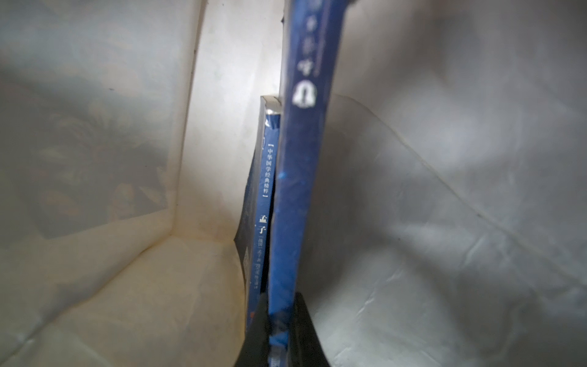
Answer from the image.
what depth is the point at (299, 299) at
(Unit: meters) 0.086
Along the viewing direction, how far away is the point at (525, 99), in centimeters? 11.7
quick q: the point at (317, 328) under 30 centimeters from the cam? yes
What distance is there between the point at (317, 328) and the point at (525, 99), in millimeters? 211
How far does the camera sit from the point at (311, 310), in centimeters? 18.9
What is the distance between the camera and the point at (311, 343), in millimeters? 64
